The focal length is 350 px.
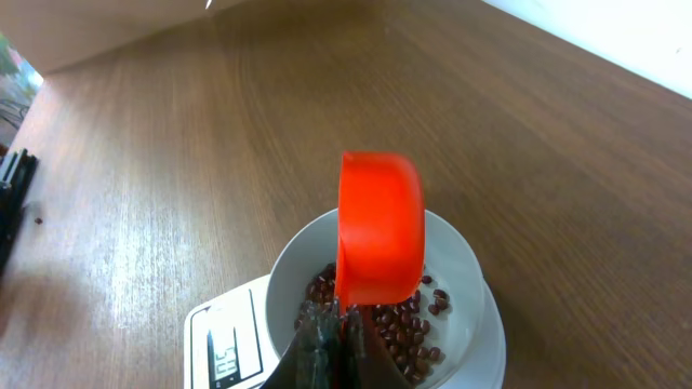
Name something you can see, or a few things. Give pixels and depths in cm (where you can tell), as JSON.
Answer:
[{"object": "white bowl", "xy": [465, 271], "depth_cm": 20.0}, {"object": "orange scoop", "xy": [378, 243]}]

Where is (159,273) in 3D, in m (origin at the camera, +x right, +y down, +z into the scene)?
(-0.179, 0.078, 0.340)

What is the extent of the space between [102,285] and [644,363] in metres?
0.447

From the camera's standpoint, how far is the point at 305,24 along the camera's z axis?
663mm

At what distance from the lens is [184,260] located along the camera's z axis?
0.345 meters

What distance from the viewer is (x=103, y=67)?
0.728m

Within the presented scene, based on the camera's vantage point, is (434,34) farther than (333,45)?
No

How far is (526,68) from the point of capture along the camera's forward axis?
0.438 m

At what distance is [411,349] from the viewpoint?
0.678 feet

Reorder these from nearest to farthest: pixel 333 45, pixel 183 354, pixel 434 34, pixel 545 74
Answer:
pixel 183 354 → pixel 545 74 → pixel 434 34 → pixel 333 45

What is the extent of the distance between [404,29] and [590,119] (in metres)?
0.322

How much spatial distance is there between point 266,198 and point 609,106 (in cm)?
37.7

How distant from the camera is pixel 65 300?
34.2 centimetres

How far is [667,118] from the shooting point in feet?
1.120

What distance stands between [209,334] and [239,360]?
3.8 cm

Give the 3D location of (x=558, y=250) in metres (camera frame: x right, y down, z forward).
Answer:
(0.171, 0.045, 0.276)

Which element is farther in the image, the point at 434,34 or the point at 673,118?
the point at 434,34

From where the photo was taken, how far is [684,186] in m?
0.291
